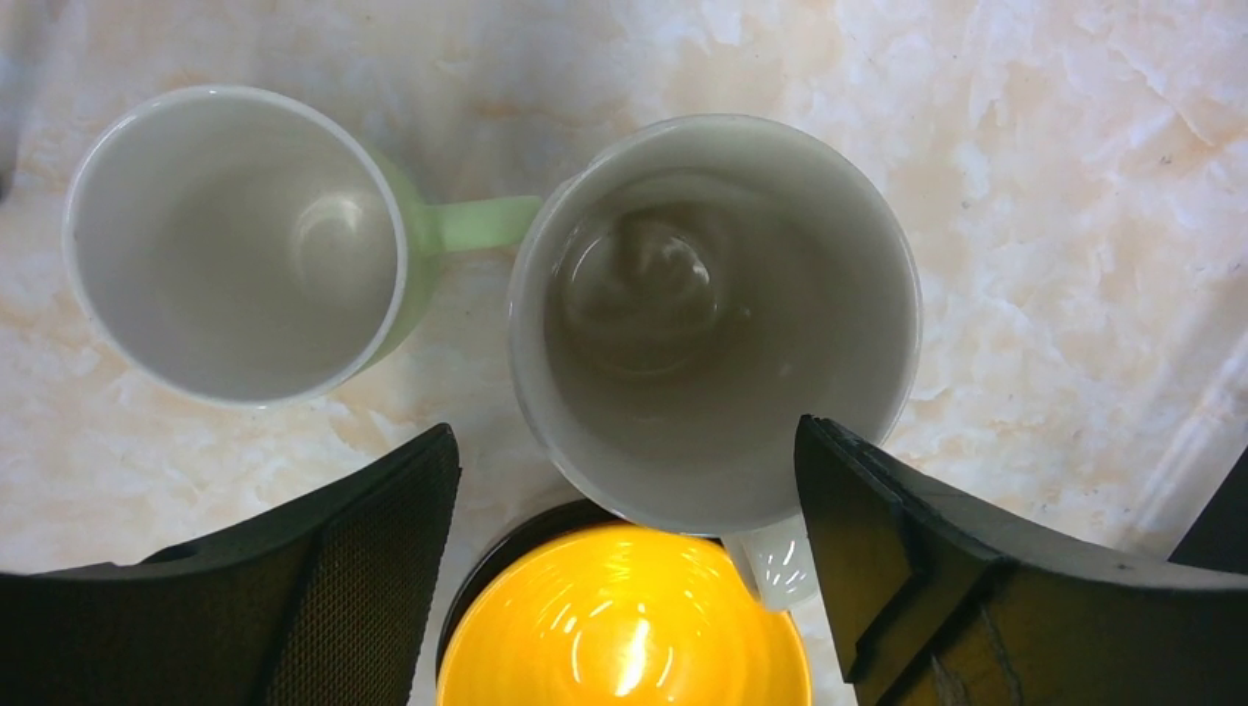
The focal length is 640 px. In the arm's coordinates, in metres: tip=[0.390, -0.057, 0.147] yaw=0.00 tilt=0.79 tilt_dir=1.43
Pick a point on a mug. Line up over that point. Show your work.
Mug: at (713, 297)
Going straight down, the gripper lands at: (598, 376)
Offset right in the image ≈ 0.050 m
Offset up in the image ≈ 0.031 m
Image right, in the arm's axes = (cos(yaw), sin(yaw)) = (cos(0.00), sin(0.00)) = (1.000, 0.000)
Image up, in the arm's axes = (-sin(yaw), cos(yaw)) = (0.000, 1.000)
Move = offset right × image right + offset up × image up = 0.050 × (1.000, 0.000) + 0.031 × (0.000, 1.000) = (0.050, 0.031) m
Target = tip + move = (0.390, -0.057) + (0.050, 0.031) = (0.440, -0.026) m
Length of the move = √(0.050² + 0.031²) = 0.059 m
Lined up before moving (within 0.02 m)? 0.059 ≥ 0.02, so no
